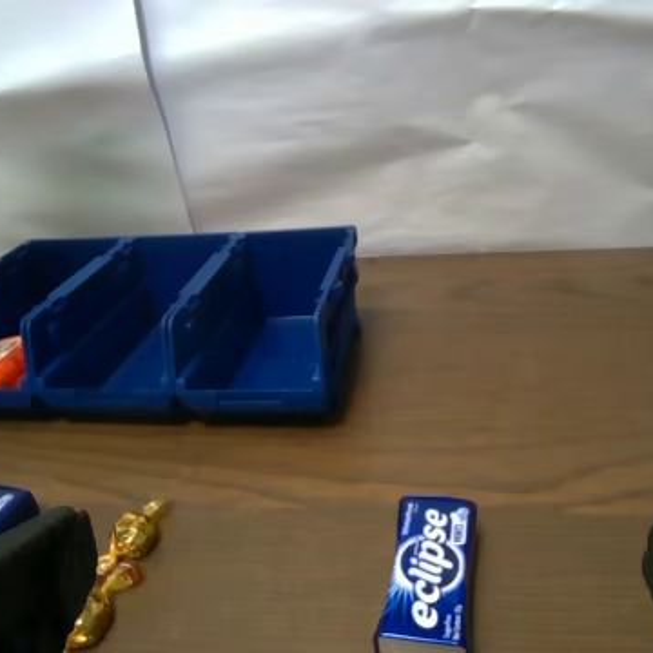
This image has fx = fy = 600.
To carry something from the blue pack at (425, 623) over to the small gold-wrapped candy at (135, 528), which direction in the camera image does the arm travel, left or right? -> left
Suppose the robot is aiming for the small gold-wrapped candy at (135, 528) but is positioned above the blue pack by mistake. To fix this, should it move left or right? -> left
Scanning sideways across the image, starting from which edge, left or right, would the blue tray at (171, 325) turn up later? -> right
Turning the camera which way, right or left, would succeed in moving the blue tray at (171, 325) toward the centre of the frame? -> left
